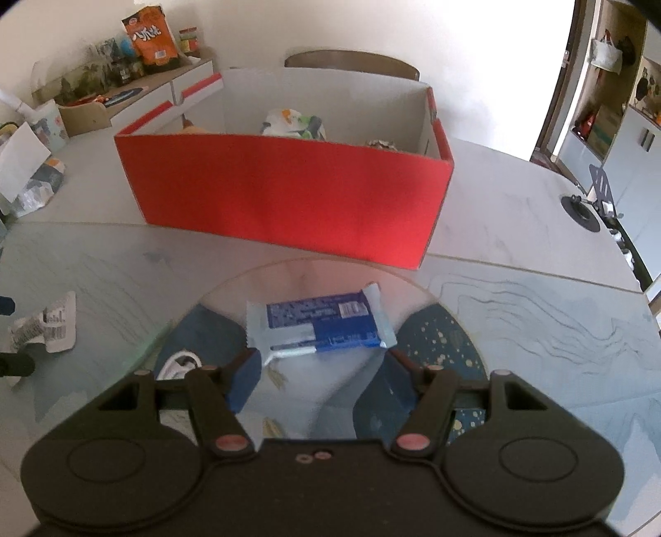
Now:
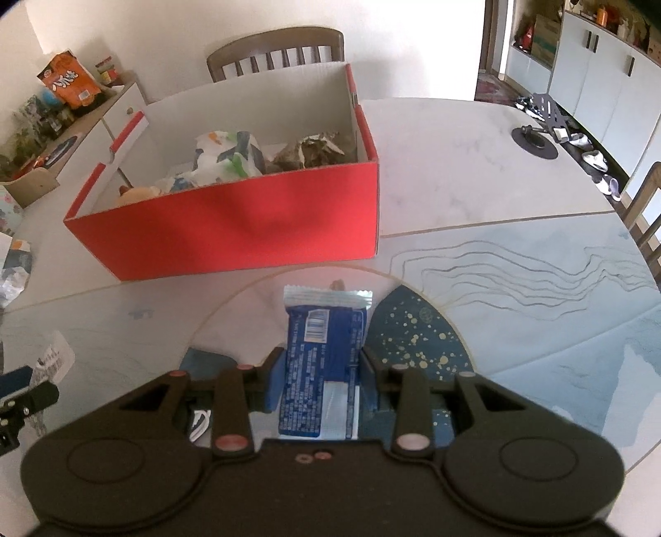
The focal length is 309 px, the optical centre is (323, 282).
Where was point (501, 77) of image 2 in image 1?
[553, 159]
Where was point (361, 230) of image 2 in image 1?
[414, 234]
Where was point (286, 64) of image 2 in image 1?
hidden
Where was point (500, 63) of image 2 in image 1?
[555, 145]
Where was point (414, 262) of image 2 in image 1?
[454, 285]
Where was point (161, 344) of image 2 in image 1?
[169, 292]
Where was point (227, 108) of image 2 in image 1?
[304, 95]
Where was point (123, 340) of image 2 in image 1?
[129, 278]
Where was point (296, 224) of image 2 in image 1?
[353, 208]
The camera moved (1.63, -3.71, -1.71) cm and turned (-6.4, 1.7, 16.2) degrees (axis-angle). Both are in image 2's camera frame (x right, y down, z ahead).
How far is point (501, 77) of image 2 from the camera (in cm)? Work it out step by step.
Match in image 1: (553, 159)
Lens distortion: too large to triangulate
Depth ≈ 202.9 cm
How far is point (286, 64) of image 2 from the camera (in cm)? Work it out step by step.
Match in image 1: hidden, so can't triangulate
Depth ≈ 86.1 cm
